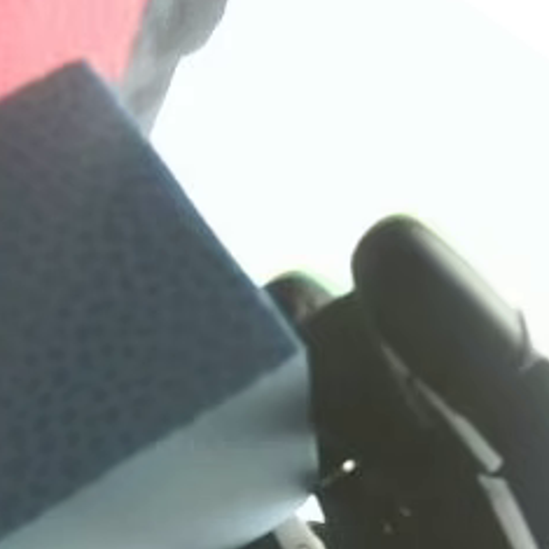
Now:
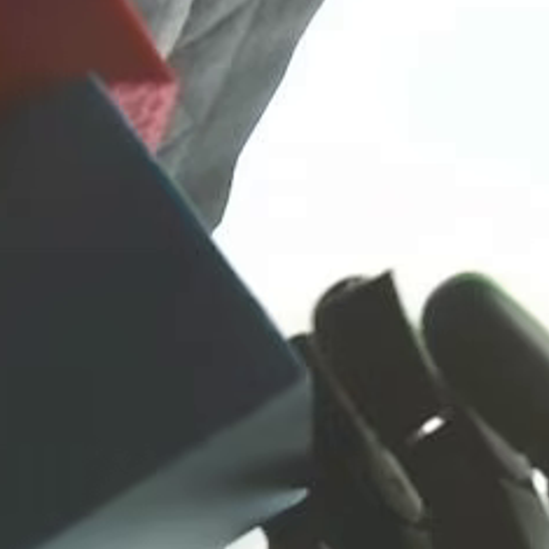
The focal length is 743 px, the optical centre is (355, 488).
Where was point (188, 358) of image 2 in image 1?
moved
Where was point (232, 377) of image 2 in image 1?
moved
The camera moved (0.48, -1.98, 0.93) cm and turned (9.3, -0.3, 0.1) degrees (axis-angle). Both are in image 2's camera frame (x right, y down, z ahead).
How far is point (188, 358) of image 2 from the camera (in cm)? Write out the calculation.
In image 1: it moved, so can't triangulate
Depth ≈ 9.4 cm
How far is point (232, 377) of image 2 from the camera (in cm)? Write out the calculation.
In image 1: it moved, so can't triangulate
Depth ≈ 9.4 cm
